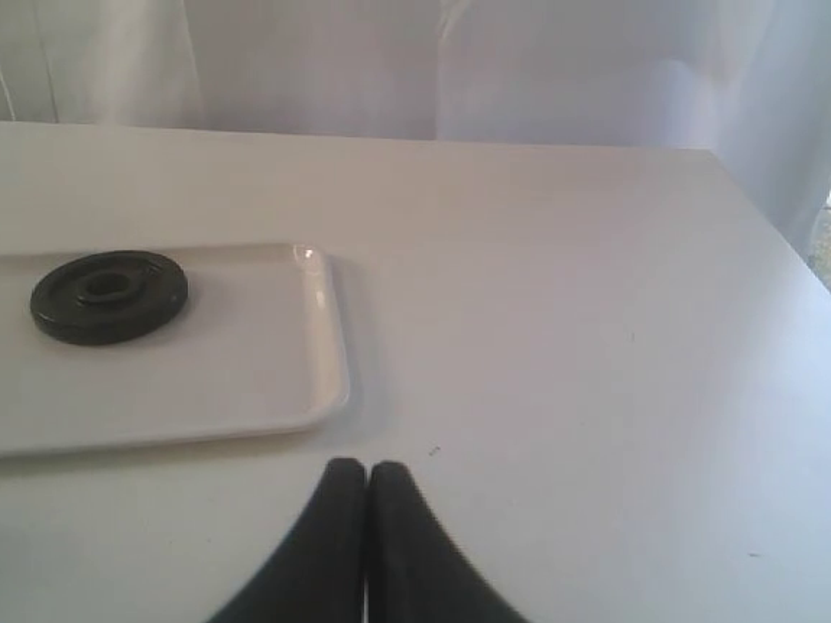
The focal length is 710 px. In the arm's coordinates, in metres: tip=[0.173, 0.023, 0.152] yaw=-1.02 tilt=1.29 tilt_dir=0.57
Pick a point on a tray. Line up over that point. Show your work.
Tray: at (255, 391)
Where the gripper would land: below the image
Error right in the image ~ -0.066 m
Error up in the image ~ 0.218 m
Image right, in the arm's axes = (cos(yaw), sin(yaw)) = (cos(-1.02), sin(-1.02)) = (0.523, -0.852)
Image up, in the arm's axes = (-sin(yaw), cos(yaw)) = (0.852, 0.523)
Move = error right * image right + error up * image up = -0.066 * (0.523, -0.852) + 0.218 * (0.852, 0.523) = (0.151, 0.170) m
New position = tip + move = (0.173, 0.023) + (0.151, 0.170) = (0.324, 0.193) m
Distance to move = sqrt(0.151**2 + 0.170**2) = 0.227 m
Lined up already (within 0.02 m)? 0.227 >= 0.02, so no
